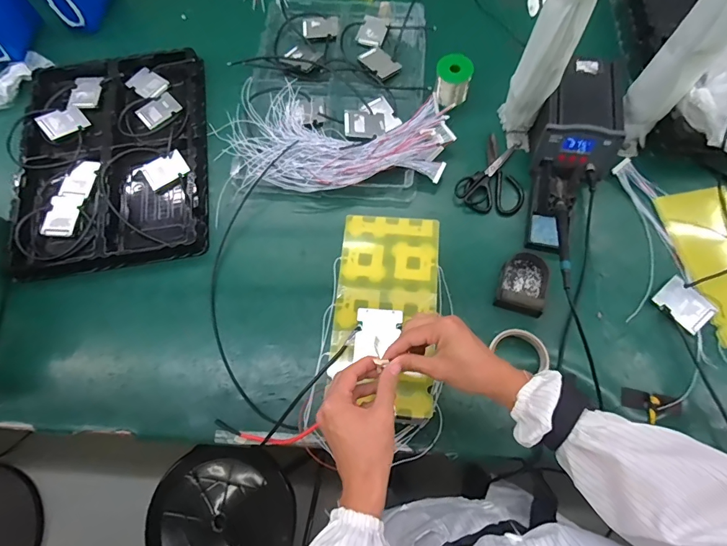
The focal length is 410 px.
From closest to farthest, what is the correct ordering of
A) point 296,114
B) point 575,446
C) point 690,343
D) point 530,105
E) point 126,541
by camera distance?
point 575,446 → point 690,343 → point 530,105 → point 296,114 → point 126,541

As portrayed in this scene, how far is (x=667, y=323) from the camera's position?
0.659 meters

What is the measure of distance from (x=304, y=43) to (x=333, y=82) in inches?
5.73

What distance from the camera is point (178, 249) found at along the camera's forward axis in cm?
73.6

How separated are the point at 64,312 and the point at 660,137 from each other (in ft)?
3.667

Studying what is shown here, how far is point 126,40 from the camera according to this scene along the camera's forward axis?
103.4cm

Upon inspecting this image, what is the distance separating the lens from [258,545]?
89.6 cm

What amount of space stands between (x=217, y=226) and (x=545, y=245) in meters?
0.595

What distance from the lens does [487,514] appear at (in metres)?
0.440

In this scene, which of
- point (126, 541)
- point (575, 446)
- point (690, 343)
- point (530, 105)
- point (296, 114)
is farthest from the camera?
point (126, 541)

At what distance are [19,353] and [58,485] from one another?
0.837 m

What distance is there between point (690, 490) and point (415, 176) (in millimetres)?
596

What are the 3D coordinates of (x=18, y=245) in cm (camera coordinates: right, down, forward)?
(-61.6, -4.9, 73.0)

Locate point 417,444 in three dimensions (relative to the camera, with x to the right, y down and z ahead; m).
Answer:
(0.082, 0.261, 0.624)

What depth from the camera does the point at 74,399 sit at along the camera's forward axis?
66.0 centimetres

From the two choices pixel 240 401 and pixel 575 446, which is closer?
pixel 575 446

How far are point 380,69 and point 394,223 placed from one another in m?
0.438

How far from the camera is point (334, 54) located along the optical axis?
0.853 meters

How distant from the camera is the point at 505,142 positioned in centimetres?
81.0

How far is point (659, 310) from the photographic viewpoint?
2.187 feet

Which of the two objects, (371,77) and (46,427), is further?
(371,77)

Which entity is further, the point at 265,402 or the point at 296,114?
the point at 296,114

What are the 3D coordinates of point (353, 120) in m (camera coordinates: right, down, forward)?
(-0.020, -0.295, 0.793)
